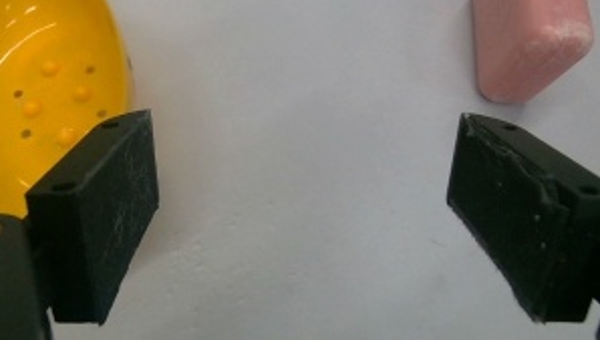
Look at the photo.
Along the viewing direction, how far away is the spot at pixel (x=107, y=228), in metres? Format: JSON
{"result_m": 0.079}

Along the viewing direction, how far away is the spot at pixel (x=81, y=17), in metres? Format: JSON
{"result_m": 0.188}

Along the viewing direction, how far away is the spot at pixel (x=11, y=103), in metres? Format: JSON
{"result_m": 0.176}

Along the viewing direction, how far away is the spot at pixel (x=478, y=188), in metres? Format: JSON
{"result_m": 0.097}

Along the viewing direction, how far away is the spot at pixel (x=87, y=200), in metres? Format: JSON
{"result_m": 0.072}

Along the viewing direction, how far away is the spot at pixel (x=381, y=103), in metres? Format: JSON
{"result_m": 0.227}

